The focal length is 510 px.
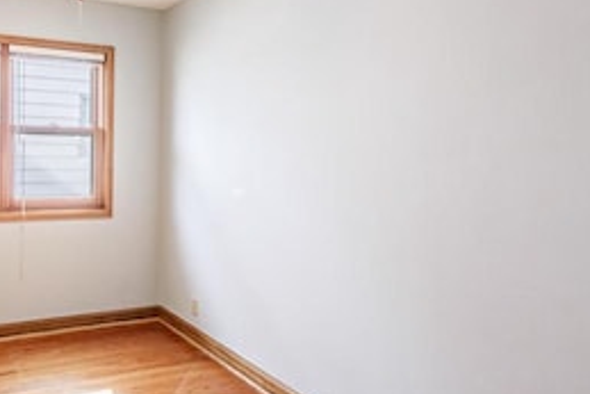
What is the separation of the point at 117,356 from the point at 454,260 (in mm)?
2187

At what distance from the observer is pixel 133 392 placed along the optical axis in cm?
284

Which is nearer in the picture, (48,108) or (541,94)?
(541,94)

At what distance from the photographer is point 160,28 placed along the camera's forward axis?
12.8 feet

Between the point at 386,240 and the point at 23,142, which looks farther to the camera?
the point at 23,142

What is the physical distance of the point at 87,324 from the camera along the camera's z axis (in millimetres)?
3696

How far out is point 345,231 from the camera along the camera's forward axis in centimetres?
264

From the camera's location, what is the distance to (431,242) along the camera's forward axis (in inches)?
91.3

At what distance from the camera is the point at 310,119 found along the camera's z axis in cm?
278

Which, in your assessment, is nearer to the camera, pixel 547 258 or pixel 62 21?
pixel 547 258

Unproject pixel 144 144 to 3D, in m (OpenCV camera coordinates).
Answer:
(-1.22, -0.42, 3.92)

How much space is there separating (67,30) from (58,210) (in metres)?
1.35

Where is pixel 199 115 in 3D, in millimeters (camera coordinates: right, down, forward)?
(-709, -587, 3574)

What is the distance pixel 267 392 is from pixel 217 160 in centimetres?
144

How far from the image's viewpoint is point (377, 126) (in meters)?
2.48

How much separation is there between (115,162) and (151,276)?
99cm

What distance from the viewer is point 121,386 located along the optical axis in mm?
2902

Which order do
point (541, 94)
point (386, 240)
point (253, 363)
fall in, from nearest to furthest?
1. point (541, 94)
2. point (386, 240)
3. point (253, 363)

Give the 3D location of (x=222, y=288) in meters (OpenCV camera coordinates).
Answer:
(-0.53, 0.60, 3.45)

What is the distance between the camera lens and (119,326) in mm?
3819

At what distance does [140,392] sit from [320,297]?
45.4 inches

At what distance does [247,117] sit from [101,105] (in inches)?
51.3

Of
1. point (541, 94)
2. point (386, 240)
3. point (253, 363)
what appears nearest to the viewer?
point (541, 94)
